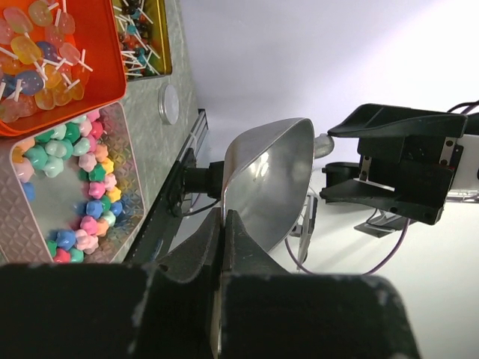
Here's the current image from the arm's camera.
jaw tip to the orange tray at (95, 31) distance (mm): 307
